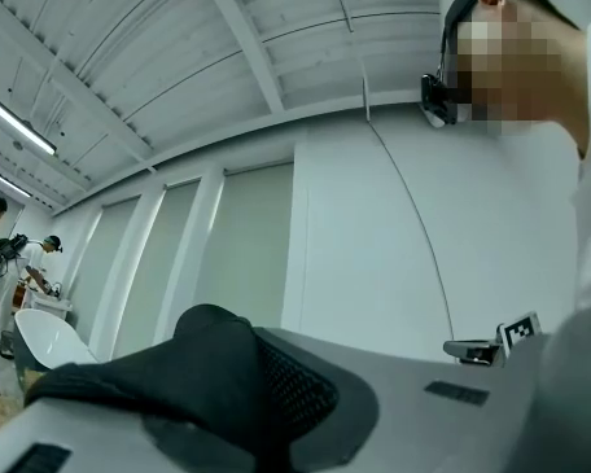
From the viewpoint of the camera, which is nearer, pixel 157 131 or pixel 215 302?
pixel 215 302

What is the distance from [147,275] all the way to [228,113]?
1786mm

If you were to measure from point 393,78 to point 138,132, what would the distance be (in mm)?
2600

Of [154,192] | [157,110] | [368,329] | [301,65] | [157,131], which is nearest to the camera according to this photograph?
[368,329]

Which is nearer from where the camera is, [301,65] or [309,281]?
[309,281]

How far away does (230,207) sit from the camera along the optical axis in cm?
163.0

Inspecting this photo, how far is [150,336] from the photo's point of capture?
1265mm

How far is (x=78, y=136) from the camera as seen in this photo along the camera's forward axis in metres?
1.400

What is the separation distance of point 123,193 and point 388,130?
3353 mm

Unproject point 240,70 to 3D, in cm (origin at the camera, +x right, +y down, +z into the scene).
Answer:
(-36.3, -130.2, 119.4)

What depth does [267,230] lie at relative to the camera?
143.5cm

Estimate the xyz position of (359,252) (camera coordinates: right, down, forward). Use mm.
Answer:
(333, 81, 1026)

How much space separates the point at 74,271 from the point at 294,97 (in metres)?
4.058

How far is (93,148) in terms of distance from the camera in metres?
1.641

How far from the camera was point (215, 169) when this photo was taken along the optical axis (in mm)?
1698

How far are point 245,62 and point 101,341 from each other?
283.2 centimetres

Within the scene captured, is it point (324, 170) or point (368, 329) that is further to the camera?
point (324, 170)

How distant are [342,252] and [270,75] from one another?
49.19 inches

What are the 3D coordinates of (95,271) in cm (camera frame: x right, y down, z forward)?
(-266.6, 52.7, 176.9)

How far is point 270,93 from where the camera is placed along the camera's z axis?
123.6 centimetres

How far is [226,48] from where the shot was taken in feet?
3.344

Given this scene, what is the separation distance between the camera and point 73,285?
1.803 meters

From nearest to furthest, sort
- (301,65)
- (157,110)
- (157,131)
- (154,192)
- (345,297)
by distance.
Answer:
(345,297) → (301,65) → (157,110) → (157,131) → (154,192)
